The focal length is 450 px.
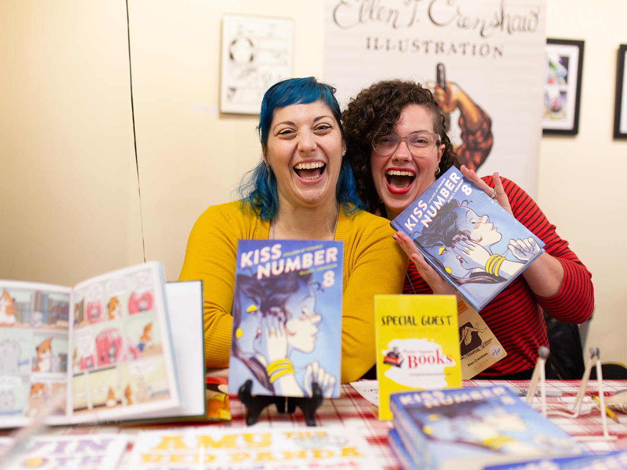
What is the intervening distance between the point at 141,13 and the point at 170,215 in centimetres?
100

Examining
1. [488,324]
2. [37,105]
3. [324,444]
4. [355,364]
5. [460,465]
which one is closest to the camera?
[460,465]

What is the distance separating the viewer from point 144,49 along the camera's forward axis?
2217mm

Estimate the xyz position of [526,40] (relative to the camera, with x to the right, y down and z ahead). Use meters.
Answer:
(1.04, -0.95, 2.22)

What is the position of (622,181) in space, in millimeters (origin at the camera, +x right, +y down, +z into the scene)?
(1728, -300, 2531)

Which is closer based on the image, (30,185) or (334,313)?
(334,313)

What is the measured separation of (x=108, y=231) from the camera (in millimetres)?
2286

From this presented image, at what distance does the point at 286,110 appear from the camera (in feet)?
4.34

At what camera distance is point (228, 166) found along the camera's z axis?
7.61 feet

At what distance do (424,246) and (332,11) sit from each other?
4.91ft

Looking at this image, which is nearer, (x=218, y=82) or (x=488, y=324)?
(x=488, y=324)

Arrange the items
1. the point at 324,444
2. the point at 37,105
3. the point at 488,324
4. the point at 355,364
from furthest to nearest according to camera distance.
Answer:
the point at 37,105
the point at 488,324
the point at 355,364
the point at 324,444

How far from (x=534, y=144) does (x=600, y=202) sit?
25.4 inches

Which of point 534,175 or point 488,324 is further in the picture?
point 534,175

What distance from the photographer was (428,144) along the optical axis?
4.83 ft

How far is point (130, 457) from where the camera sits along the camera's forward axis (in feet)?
2.13

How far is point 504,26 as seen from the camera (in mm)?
2215

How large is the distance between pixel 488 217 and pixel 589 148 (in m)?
1.88

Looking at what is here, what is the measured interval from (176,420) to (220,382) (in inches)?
7.6

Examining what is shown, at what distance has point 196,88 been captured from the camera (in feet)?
7.38

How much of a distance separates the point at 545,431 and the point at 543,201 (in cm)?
217

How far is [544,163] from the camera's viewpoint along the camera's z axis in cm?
247

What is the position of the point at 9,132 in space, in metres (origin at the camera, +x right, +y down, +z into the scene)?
(-1.49, -0.50, 2.18)
